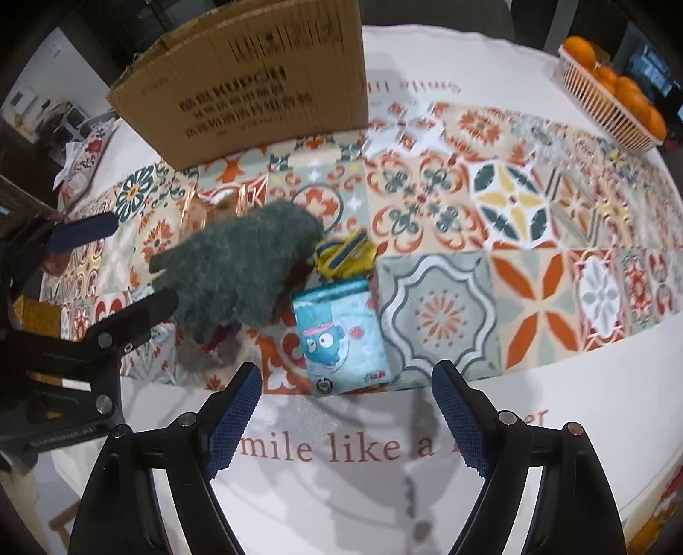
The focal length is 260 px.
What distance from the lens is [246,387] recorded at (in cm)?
10.1

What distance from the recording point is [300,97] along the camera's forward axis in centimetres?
18.0

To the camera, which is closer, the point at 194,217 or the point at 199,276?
the point at 199,276

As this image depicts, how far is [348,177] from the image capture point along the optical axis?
219mm

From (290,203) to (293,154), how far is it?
87mm

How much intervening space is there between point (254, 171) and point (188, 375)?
0.680 ft

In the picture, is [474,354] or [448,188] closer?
[474,354]

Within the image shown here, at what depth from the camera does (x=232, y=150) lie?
9.30 inches

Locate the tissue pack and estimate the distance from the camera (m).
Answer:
(341,334), 0.163 m

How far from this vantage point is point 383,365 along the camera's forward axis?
0.157 m

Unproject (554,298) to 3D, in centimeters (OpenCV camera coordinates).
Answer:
(18.0, 0.4, 17.5)

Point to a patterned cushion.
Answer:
(85,149)

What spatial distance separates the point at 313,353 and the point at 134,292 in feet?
0.756

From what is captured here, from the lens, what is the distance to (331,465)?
171 mm

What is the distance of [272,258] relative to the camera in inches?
6.25

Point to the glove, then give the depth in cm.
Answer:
(243, 265), 15.6 cm

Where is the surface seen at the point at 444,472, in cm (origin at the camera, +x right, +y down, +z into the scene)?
(7.6, 13.8, 15.9)

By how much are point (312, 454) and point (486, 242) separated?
0.218 m

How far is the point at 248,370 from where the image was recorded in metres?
0.108

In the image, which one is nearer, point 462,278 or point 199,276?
point 199,276
